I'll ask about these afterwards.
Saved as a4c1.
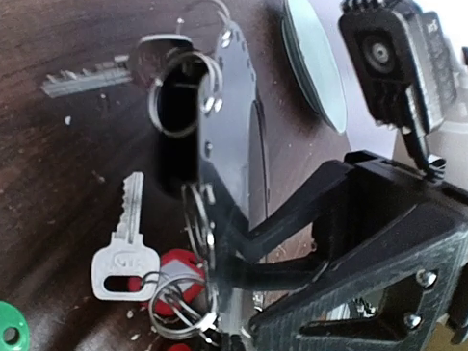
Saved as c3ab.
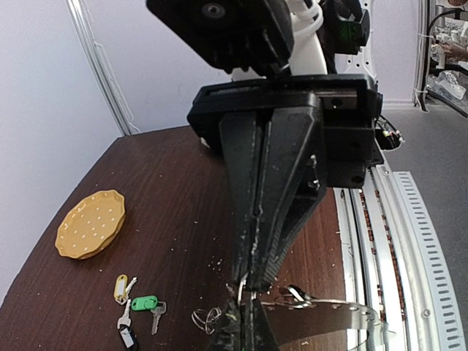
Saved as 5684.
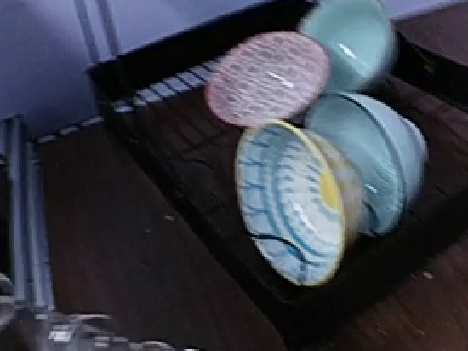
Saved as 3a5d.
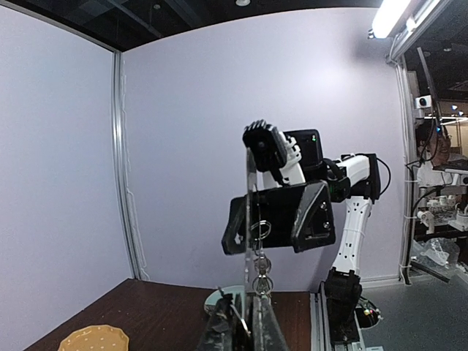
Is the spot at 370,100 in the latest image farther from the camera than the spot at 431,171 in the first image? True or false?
True.
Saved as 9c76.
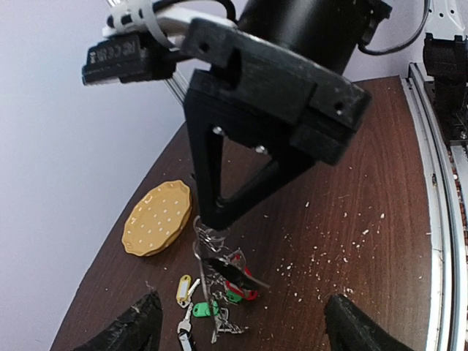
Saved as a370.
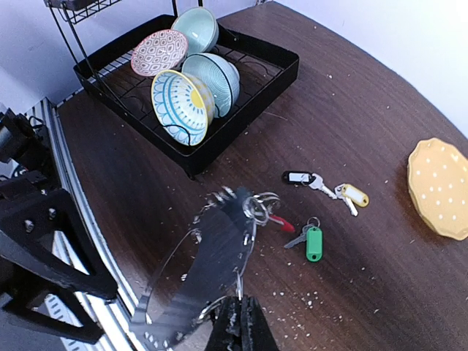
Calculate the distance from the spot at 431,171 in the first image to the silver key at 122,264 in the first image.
~132 millimetres.
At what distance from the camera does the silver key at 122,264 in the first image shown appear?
~114 millimetres.
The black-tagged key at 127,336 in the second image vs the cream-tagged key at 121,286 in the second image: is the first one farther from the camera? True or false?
False.
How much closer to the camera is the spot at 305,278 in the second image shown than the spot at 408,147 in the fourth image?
316 millimetres.
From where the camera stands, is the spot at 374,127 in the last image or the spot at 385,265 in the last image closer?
The spot at 385,265 in the last image.
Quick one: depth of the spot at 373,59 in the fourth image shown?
~636 millimetres.
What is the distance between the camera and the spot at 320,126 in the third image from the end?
~708 millimetres.
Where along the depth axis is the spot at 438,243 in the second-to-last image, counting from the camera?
~225 millimetres.
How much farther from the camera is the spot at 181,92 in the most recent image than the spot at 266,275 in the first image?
251 millimetres.
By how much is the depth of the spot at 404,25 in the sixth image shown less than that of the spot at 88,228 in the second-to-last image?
159 millimetres.
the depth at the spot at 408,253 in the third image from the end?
~652 millimetres.
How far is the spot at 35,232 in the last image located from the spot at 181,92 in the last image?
~323 millimetres.
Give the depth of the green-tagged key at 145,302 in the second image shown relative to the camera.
~319 millimetres.
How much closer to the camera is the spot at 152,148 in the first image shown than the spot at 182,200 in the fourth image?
707 millimetres.
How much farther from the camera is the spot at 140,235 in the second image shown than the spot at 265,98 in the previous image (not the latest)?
366 millimetres.
